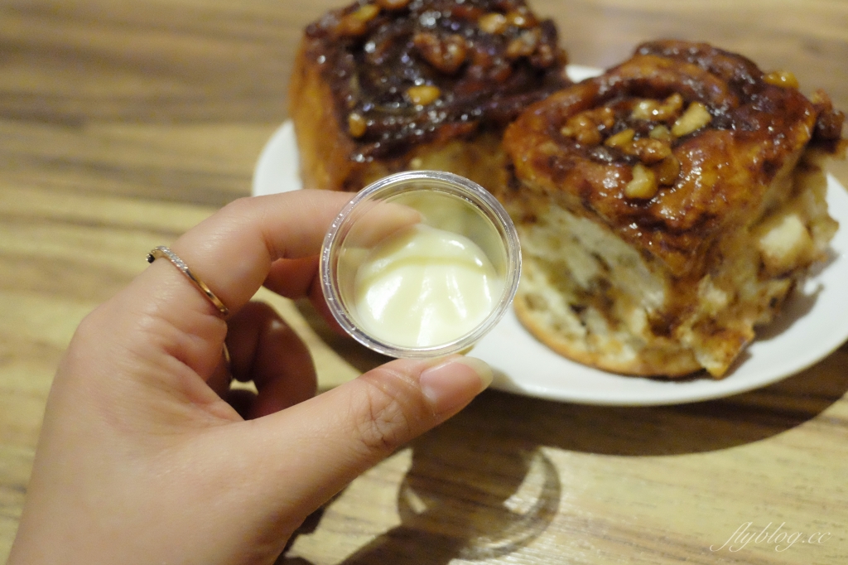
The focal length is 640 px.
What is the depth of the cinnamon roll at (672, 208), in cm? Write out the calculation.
Edge pixels: (502, 146), (842, 146)
True size ≈ 11.5 cm
Size in the image = 842 - 502 = 340 px
Distance from the camera = focal length · true size / size in the image = 640 · 11.5 / 340 = 21.6 cm
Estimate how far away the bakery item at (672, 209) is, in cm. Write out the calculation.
Edge pixels: (502, 144), (845, 144)
True size ≈ 11.6 cm
Size in the image = 845 - 502 = 343 px
Distance from the camera = focal length · true size / size in the image = 640 · 11.6 / 343 = 21.6 cm
